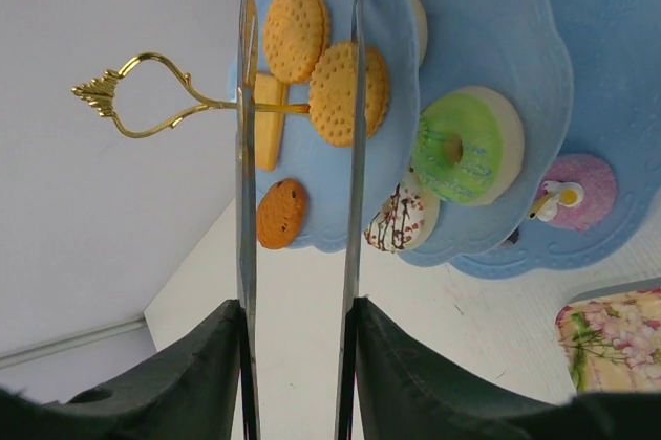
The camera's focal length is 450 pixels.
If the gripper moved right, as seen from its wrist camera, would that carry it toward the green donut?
yes
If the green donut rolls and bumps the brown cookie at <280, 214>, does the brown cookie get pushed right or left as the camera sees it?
left
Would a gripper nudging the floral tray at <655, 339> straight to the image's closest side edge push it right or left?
right
